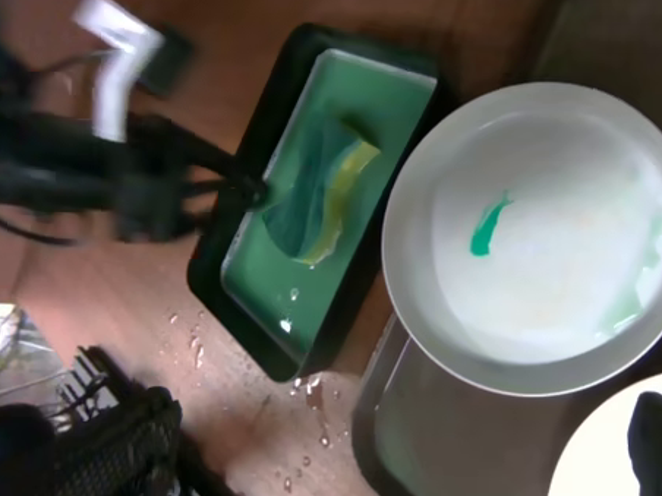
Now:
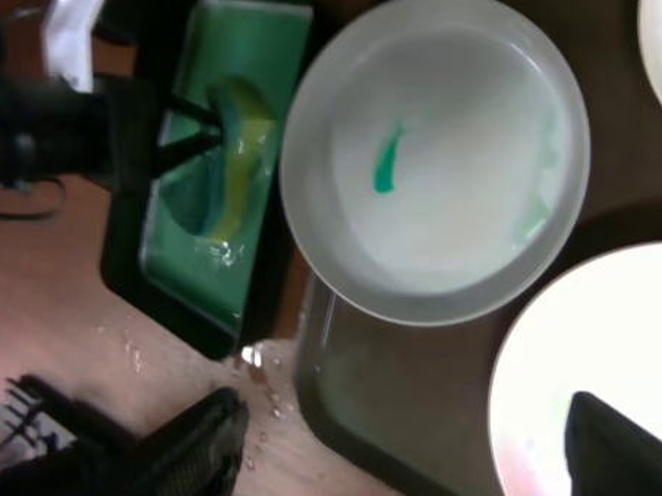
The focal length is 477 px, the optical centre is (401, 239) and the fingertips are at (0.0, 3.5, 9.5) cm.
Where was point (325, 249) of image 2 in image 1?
[411, 296]
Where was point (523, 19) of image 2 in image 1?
[648, 124]
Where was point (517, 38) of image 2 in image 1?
[638, 139]
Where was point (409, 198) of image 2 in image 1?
[502, 265]
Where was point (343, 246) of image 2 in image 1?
[428, 297]
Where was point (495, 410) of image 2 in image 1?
[555, 495]
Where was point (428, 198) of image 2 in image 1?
[521, 269]
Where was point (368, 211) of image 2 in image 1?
[459, 269]
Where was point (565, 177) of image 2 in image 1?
out of view
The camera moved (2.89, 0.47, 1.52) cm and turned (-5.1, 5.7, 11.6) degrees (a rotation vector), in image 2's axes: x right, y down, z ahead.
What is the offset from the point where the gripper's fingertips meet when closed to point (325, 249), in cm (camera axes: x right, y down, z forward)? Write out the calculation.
Same point in image 1: (411, 296)
Lens distortion: small
With the camera's turn undone = (411, 296) rotated by (5.1, -5.7, -11.6) degrees = (371, 255)
Parallax in x = 371 - 325 = 46 px
Pixels from centre = 371 - 401 = -30 px
Depth = (focal length × move right - pixels from centre × move ahead) / parallax = (477 × 2.89 - (-30) × 1.52) / 46 = (1378.53 - (-45.6)) / 46 = 1424.13 / 46 = 31.0 cm
Right of the camera = (x - centre x) × depth / focal length = (325 - 401) × 31.0 / 477 = -4.9 cm
Down from the camera = (y - centre y) × depth / focal length = (249 - 239) × 31.0 / 477 = 0.6 cm
Offset = (right, down, depth) - fingertips = (-4.9, 0.6, 31.0) - (0.0, 3.5, 9.5) = (-4.9, -2.9, 21.5) cm
Between the fingers? no
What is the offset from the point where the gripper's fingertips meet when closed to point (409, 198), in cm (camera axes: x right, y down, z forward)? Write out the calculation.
Same point in image 1: (502, 265)
Lens distortion: small
With the camera's turn undone = (502, 265) rotated by (5.1, -5.7, -11.6) degrees = (452, 207)
Parallax in x = 452 - 409 = 43 px
Pixels from centre = 452 - 401 = 51 px
Depth = (focal length × move right - pixels from centre × move ahead) / parallax = (477 × 2.89 - 51 × 1.52) / 43 = (1378.53 - 77.52) / 43 = 1301.01 / 43 = 30.3 cm
Right of the camera = (x - centre x) × depth / focal length = (409 - 401) × 30.3 / 477 = 0.5 cm
Down from the camera = (y - centre y) × depth / focal length = (198 - 239) × 30.3 / 477 = -2.6 cm
Offset = (right, down, depth) - fingertips = (0.5, -2.6, 30.3) - (0.0, 3.5, 9.5) = (0.5, -6.1, 20.8) cm
Between the fingers? no
